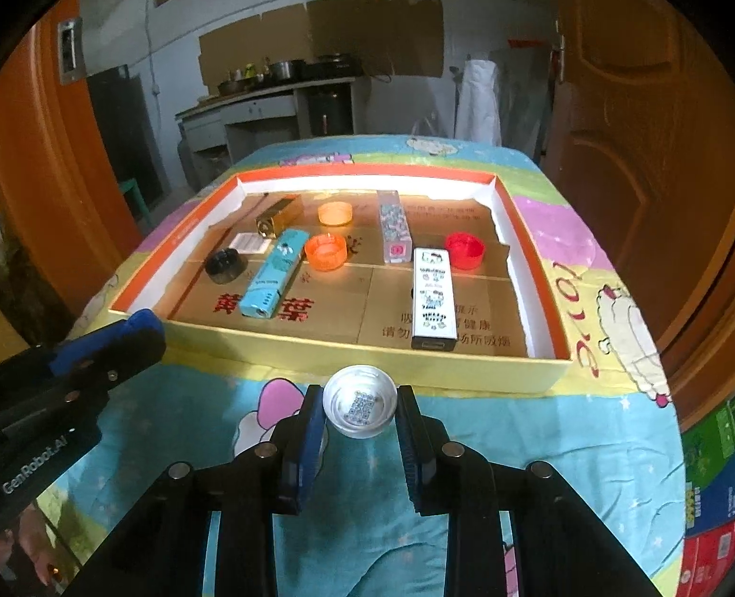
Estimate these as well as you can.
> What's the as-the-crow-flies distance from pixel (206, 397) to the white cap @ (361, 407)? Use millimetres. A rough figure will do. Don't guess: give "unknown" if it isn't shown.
Just about 97 mm.
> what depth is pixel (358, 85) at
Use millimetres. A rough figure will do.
1332 mm or so.
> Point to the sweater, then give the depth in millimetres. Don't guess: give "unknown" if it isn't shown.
unknown
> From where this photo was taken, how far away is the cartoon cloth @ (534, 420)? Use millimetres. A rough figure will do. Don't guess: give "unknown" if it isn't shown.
Maybe 125 mm.
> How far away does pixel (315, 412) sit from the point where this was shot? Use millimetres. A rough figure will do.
It's about 95 mm away.
